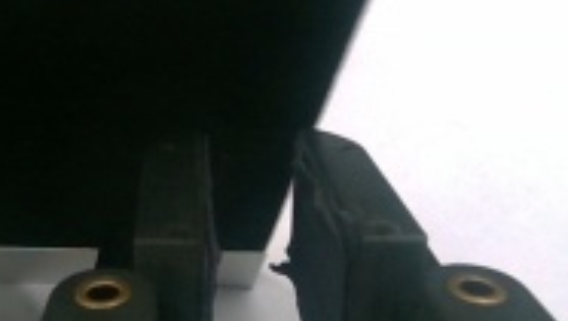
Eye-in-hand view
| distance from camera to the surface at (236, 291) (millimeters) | 179 |
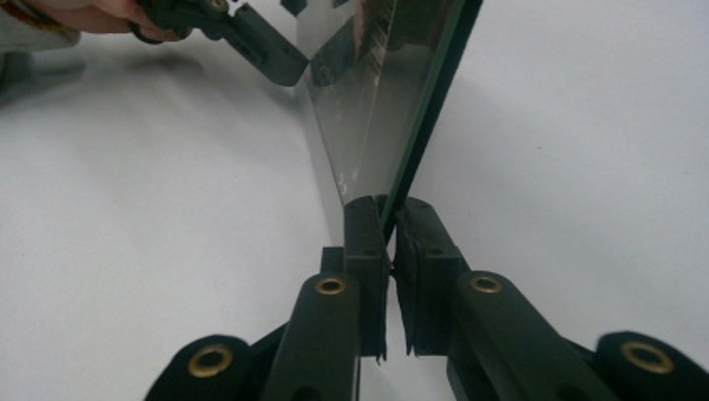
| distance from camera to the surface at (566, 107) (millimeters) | 212 |
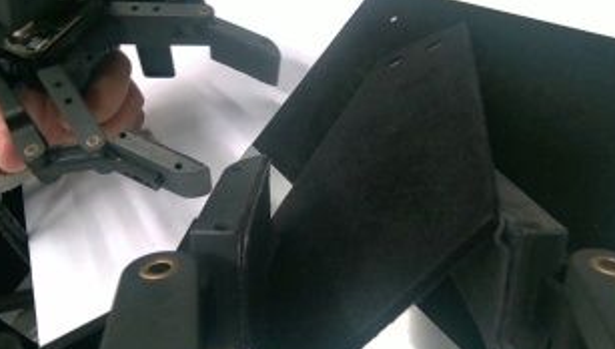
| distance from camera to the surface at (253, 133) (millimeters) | 238 |
